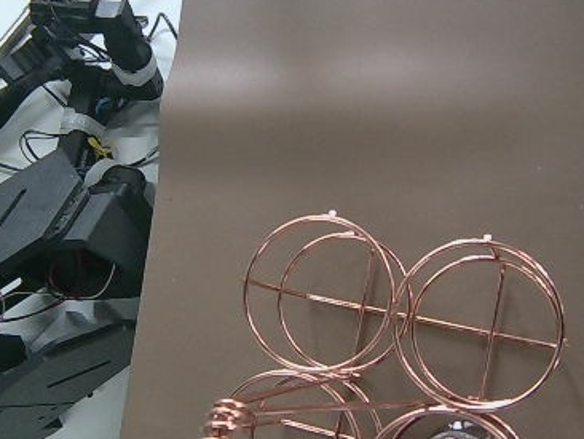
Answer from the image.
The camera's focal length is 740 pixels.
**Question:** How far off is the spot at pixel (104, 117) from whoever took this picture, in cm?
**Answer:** 71.2 cm.

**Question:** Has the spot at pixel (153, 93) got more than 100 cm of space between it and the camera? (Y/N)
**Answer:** N.

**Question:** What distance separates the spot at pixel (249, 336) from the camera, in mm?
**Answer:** 536 mm.

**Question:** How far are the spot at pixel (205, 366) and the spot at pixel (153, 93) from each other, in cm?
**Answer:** 28.5 cm.

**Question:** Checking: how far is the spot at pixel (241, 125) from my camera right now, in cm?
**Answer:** 57.1 cm.

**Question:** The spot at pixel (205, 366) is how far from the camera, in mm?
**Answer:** 541 mm.

